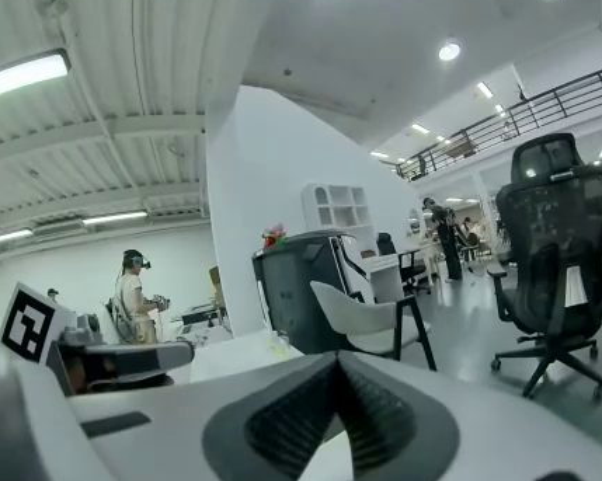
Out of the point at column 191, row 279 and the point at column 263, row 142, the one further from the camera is the point at column 191, row 279.
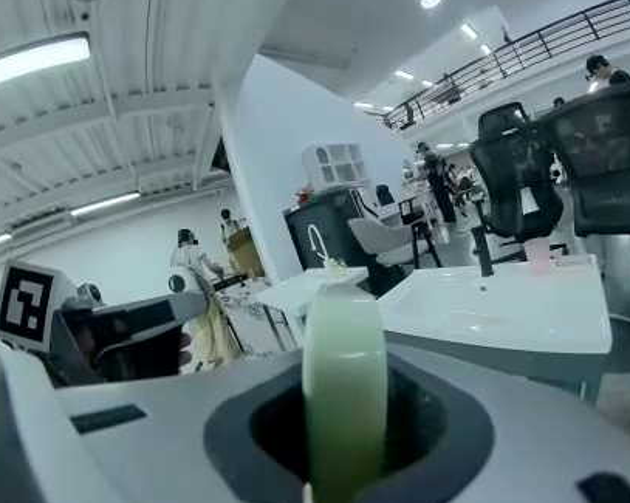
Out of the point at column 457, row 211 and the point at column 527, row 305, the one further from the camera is the point at column 457, row 211.
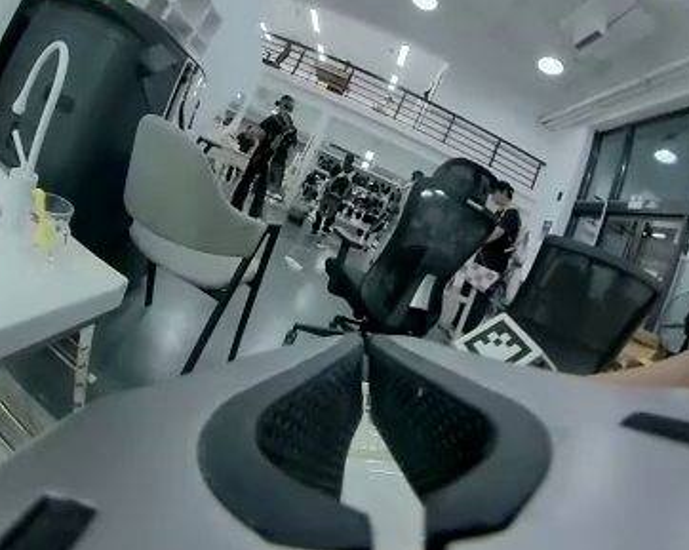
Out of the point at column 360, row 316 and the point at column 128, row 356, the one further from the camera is the point at column 360, row 316.
